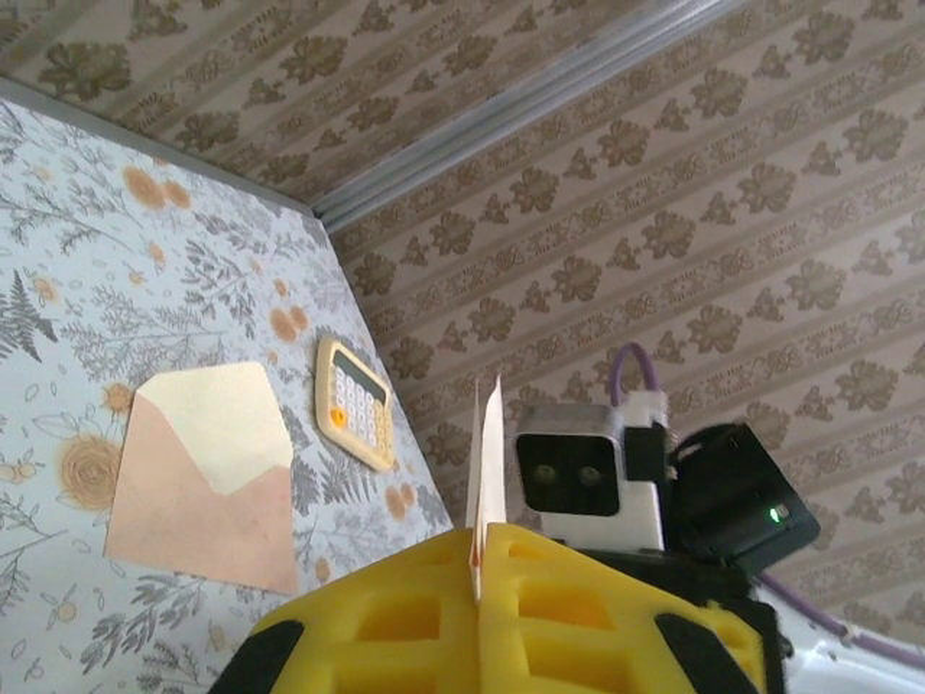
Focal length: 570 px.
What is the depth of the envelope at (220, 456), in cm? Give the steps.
Real size ≈ 16.3 cm
Endpoints: (199, 575), (237, 363)
Size in the image = √((237 - 199)² + (575 - 363)²) = 215 px
Distance = focal length × real size / size in the image = 570 × 16.3 / 215 = 43.2 cm
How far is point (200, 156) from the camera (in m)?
0.620
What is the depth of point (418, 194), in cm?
85.0
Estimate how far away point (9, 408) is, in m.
0.302
